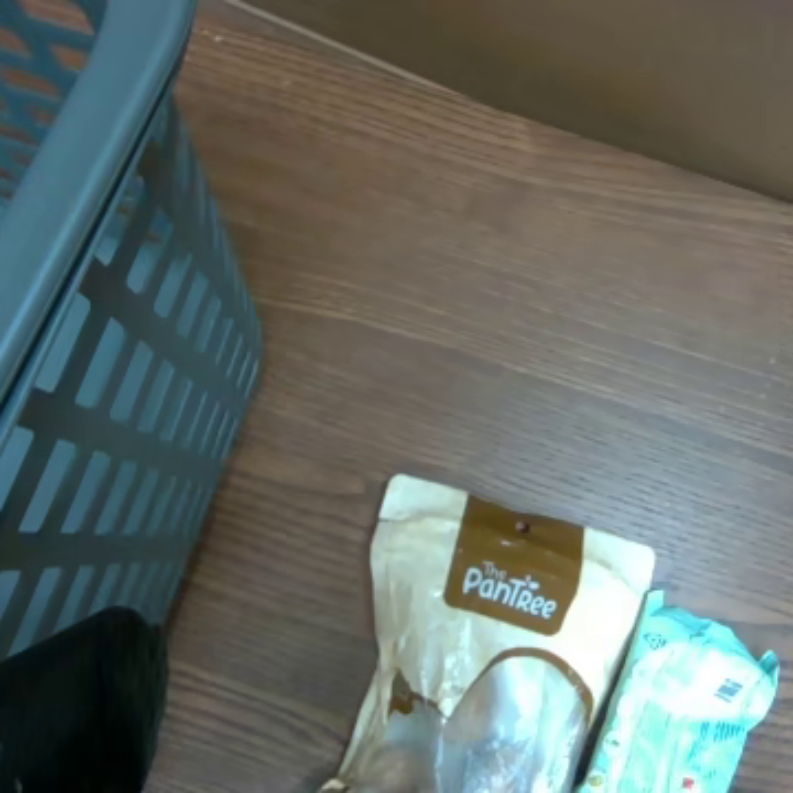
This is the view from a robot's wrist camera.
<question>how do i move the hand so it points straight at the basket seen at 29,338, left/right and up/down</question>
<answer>Approximately 3.5 inches left and 0.9 inches up.</answer>
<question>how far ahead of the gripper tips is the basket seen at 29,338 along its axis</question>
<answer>2.2 inches.</answer>
